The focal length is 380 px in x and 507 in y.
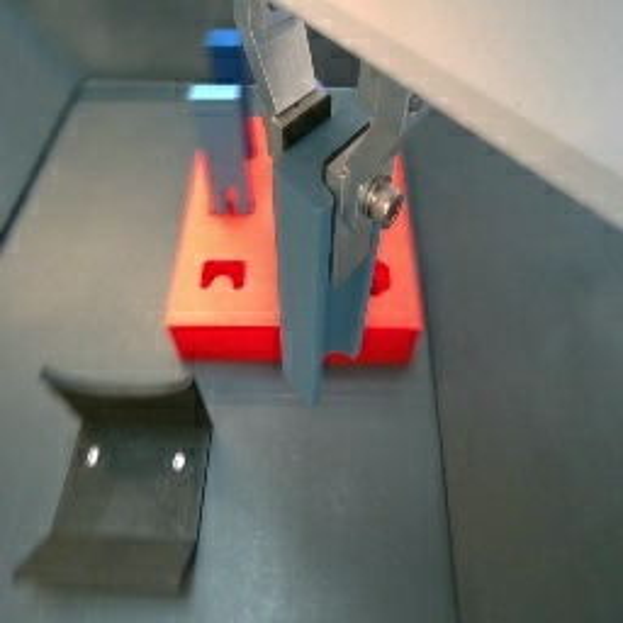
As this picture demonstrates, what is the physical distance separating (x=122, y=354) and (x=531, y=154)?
39.0 centimetres

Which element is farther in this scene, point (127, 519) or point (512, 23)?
point (127, 519)

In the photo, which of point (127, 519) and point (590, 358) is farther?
point (127, 519)

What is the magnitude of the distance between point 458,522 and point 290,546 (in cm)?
13.5

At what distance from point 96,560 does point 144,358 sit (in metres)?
0.145

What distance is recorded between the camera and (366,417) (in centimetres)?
35.4

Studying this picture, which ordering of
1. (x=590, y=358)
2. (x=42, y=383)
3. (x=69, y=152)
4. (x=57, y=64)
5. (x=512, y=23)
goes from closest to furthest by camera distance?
(x=512, y=23) < (x=590, y=358) < (x=42, y=383) < (x=69, y=152) < (x=57, y=64)

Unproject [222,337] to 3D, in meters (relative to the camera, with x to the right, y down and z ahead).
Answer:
(-0.075, 0.018, 0.349)

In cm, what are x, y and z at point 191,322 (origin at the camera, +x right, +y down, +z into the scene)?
(-10.1, 0.7, 33.8)

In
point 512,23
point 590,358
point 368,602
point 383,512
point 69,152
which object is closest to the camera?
point 512,23

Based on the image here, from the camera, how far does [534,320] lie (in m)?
0.305

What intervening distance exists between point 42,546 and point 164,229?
26.8 centimetres

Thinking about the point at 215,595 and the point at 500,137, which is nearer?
the point at 500,137

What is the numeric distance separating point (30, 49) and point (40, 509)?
0.492 m

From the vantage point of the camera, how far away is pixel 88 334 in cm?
39.2

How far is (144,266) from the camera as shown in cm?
43.0

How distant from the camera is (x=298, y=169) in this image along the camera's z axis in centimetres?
12.6

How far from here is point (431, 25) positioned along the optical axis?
0.069 metres

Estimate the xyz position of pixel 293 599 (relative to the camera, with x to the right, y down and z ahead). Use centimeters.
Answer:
(-0.9, 16.7, 29.0)

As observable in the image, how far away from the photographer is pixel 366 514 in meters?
0.317

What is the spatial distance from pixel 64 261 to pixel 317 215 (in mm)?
418

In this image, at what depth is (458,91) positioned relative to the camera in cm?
7.0

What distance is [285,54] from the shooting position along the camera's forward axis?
0.119 metres
